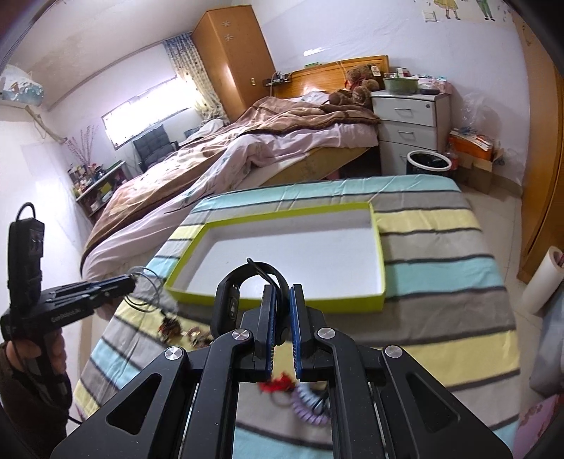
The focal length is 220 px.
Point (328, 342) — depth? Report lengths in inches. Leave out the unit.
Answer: 2.7
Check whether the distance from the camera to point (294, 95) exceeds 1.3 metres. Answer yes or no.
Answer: yes
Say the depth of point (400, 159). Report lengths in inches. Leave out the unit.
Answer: 43.5
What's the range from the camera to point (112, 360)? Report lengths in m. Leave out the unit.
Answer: 0.218
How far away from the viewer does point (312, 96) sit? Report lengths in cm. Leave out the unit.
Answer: 158.0
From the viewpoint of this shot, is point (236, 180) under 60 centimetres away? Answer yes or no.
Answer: no
